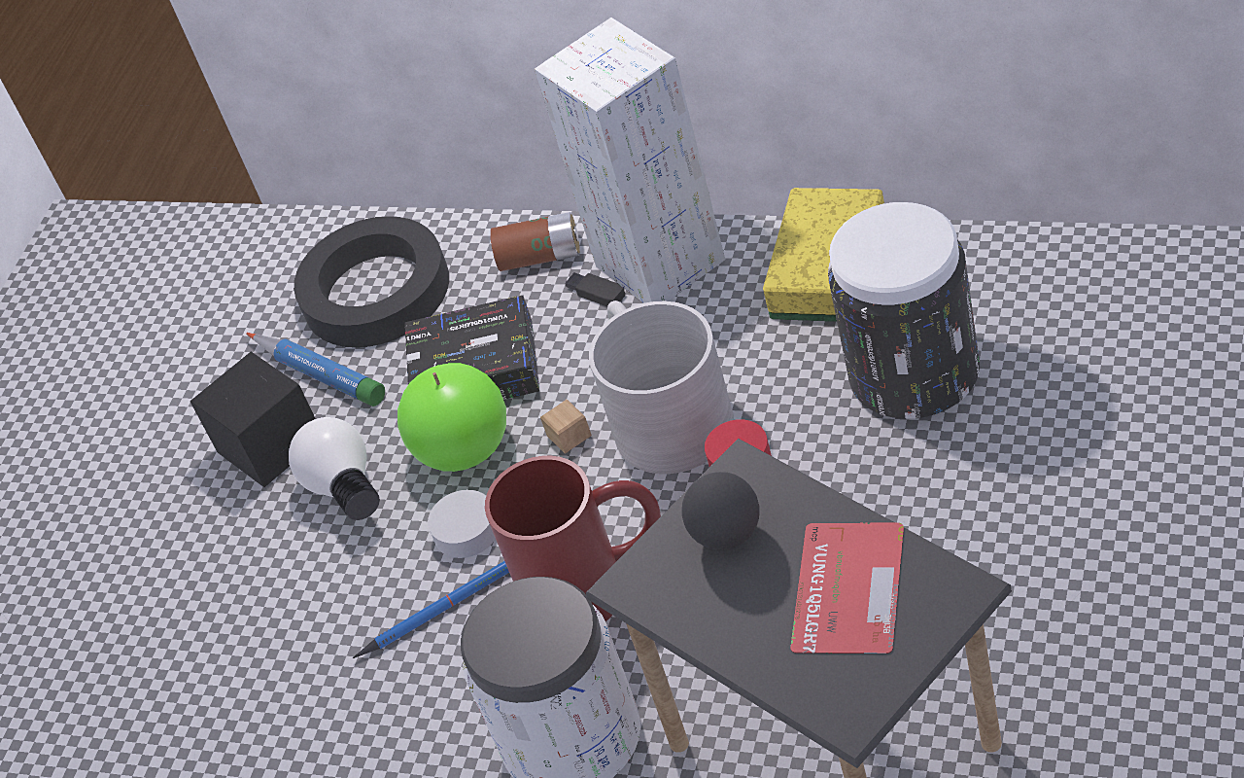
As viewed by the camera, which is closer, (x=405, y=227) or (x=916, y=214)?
(x=916, y=214)

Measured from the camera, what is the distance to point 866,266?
1363 millimetres

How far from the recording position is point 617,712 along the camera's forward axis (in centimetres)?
126.7

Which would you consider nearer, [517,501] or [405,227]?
[517,501]

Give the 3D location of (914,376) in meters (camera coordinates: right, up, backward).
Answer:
(0.189, 0.008, -1.398)

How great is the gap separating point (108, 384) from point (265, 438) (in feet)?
0.631

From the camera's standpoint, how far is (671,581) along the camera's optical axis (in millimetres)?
1190

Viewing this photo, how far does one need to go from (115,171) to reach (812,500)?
1.825 meters

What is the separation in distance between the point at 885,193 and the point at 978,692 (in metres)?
0.813

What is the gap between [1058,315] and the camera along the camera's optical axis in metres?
1.469

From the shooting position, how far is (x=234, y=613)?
1448mm

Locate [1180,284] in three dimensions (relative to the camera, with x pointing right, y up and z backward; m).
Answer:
(0.378, 0.071, -1.465)

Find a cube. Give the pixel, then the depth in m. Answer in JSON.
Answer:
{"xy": [566, 426], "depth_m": 1.466}

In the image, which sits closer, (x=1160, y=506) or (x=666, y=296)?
(x=1160, y=506)

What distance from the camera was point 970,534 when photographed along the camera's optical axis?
4.468 ft

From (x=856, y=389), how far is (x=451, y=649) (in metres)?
0.318

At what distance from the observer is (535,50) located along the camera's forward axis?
192.0cm

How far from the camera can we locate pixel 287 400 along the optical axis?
149.8 centimetres
